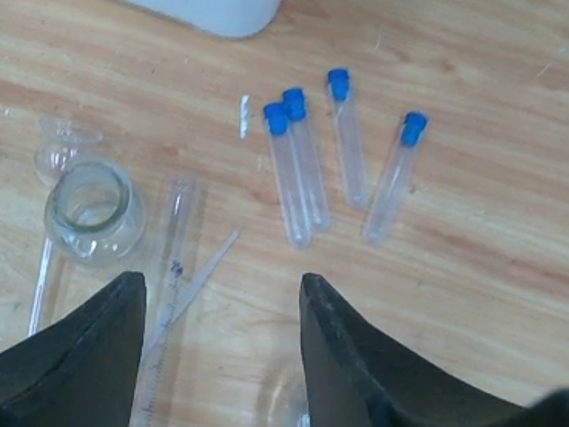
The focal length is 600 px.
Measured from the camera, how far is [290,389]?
315mm

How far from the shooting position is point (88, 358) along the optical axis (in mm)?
95

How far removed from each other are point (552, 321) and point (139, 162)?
0.828 feet

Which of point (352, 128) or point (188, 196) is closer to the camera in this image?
point (188, 196)

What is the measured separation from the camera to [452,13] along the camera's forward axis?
39.5 cm

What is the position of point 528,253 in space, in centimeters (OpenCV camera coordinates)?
(14.3, 2.3, 36.1)

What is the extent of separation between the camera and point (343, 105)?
0.359m

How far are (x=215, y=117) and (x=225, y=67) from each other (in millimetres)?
34

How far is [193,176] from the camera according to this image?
1.096 feet

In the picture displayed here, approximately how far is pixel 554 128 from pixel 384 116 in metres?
0.111

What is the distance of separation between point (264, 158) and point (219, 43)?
0.076m

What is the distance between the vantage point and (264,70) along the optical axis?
0.359 meters

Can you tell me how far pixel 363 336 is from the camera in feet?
0.335

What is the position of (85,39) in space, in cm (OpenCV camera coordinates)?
(-11.6, -10.2, 34.3)

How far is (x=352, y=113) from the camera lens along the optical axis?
0.359 m

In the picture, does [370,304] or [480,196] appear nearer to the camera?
[370,304]
